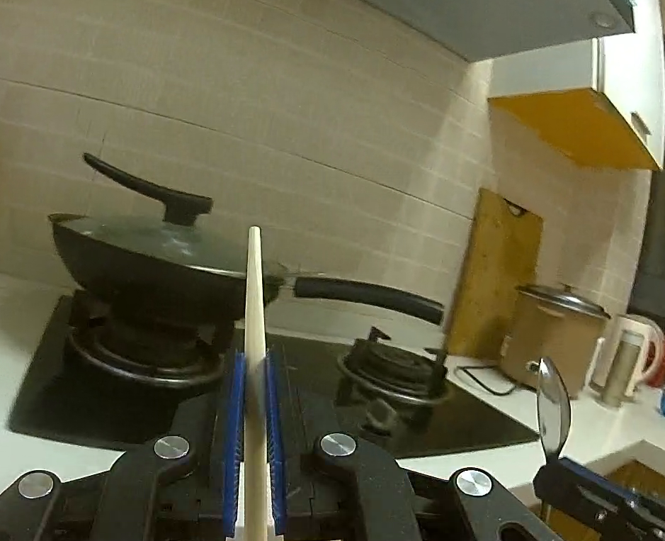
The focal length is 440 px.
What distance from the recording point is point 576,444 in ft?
2.116

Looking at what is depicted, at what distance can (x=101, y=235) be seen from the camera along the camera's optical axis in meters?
0.401

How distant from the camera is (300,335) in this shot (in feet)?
3.053

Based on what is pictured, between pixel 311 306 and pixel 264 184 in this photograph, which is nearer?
pixel 264 184

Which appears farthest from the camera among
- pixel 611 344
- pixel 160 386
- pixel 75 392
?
pixel 611 344

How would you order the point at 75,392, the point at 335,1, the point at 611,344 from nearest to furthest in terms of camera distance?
the point at 75,392 < the point at 335,1 < the point at 611,344

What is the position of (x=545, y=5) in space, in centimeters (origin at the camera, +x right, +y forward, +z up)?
(45.9, 68.5, 51.7)

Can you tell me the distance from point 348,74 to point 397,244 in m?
0.414

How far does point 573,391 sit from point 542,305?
237mm

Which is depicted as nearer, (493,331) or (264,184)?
(264,184)

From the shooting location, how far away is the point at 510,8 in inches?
29.48

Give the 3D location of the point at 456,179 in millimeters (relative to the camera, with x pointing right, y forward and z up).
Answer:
(330, 1092, 231)

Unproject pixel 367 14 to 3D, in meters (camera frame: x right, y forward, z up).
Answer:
(0.105, 0.892, 0.591)

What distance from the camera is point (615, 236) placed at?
122.8cm

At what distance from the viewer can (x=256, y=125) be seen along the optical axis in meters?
0.827

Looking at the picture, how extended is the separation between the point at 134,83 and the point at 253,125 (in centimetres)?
25.0

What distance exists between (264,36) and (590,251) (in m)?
1.201

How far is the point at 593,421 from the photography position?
0.804 metres

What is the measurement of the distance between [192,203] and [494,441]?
54.6 centimetres

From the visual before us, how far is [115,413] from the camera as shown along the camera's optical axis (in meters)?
0.367

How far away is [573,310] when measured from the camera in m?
0.907

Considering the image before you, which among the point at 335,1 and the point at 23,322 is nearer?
the point at 23,322

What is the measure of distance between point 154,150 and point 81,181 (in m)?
0.151
